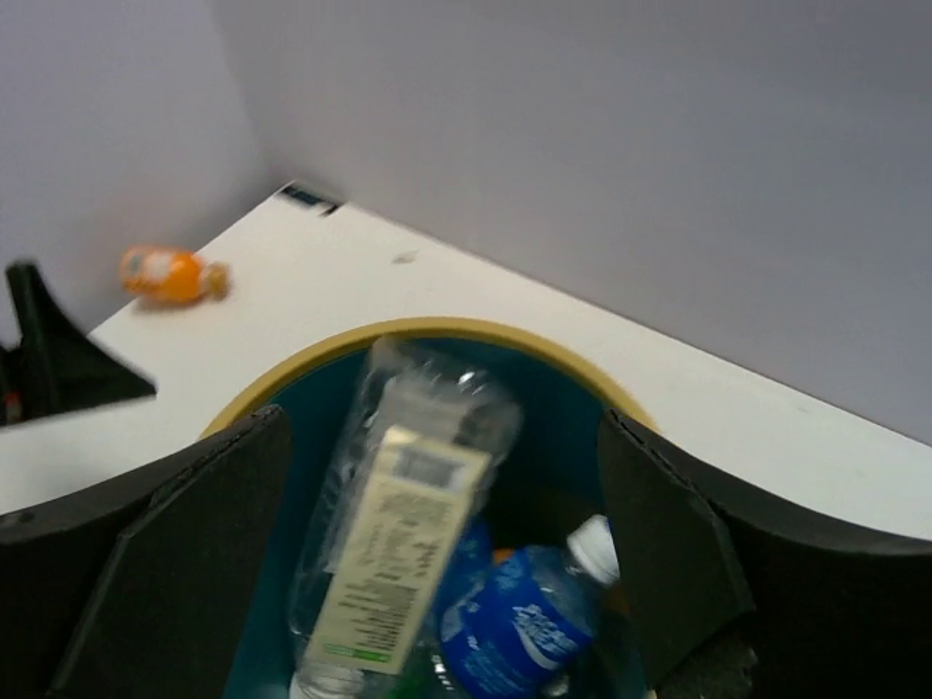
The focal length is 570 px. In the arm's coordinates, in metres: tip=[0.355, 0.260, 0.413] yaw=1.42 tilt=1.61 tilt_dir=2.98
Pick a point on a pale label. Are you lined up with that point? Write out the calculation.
Pale label: at (415, 503)
Spot straight below the gripper: (475, 638)
Error right in the picture ≈ -0.027 m
Error up in the picture ≈ 0.046 m
Picture right, in the arm's axes = (cos(yaw), sin(yaw)) = (cos(1.42), sin(1.42)) = (0.150, 0.989)
Picture up, in the arm's axes = (-sin(yaw), cos(yaw)) = (-0.989, 0.150)
Move = error right * picture right + error up * picture up = -0.027 * (0.150, 0.989) + 0.046 * (-0.989, 0.150) = (-0.050, -0.020) m
Goal = tip + move = (0.355, 0.260) + (-0.050, -0.020) = (0.305, 0.240) m
Length of the move = sqrt((-0.050)^2 + (-0.020)^2) = 0.054 m
Lined up (within 0.02 m)? 0.054 >= 0.02, so no
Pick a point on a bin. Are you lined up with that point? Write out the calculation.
Bin: at (548, 488)
Spot straight below the gripper: (475, 638)
Error right in the picture ≈ 0.048 m
Error up in the picture ≈ 0.102 m
Picture right, in the arm's axes = (cos(yaw), sin(yaw)) = (cos(1.42), sin(1.42)) = (0.150, 0.989)
Picture up, in the arm's axes = (-sin(yaw), cos(yaw)) = (-0.989, 0.150)
Move = error right * picture right + error up * picture up = 0.048 * (0.150, 0.989) + 0.102 * (-0.989, 0.150) = (-0.094, 0.063) m
Goal = tip + move = (0.355, 0.260) + (-0.094, 0.063) = (0.261, 0.323) m
Length of the move = sqrt((-0.094)^2 + 0.063^2) = 0.113 m
Lined up (within 0.02 m)? 0.113 >= 0.02, so no
